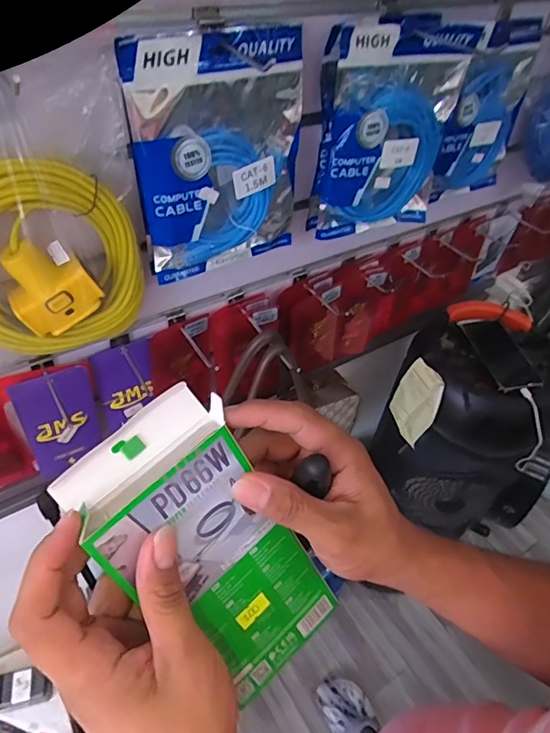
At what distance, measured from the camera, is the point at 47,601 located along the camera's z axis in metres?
0.217

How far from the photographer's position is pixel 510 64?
0.604m

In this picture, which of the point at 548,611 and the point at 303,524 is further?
the point at 548,611

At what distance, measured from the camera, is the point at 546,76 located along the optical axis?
24.80 inches

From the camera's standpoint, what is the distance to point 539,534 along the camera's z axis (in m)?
1.556

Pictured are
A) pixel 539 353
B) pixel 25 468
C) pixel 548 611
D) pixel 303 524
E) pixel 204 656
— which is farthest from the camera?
pixel 539 353

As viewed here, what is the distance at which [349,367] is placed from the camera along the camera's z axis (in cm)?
116.6

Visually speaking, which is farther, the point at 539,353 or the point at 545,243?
the point at 545,243

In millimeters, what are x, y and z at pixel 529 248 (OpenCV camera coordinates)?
(535, -248, 1021)

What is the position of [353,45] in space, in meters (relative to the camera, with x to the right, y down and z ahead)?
(0.073, -0.301, 0.454)

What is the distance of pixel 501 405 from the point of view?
77.8 cm

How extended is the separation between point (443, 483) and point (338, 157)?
0.649 metres

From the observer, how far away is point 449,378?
79.5 cm

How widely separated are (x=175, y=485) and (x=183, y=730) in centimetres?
11.0

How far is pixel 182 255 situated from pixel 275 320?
7.11 inches

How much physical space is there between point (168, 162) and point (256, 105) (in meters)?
0.101

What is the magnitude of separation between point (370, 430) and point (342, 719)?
27.01 inches

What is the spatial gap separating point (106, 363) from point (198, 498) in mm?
369

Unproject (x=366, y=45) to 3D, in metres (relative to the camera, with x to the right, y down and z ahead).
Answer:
(0.086, -0.302, 0.457)

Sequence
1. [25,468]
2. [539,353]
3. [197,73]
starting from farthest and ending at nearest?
[539,353]
[25,468]
[197,73]

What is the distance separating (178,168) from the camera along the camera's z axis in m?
0.446

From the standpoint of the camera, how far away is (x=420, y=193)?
0.612 meters

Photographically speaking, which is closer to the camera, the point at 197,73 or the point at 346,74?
the point at 197,73
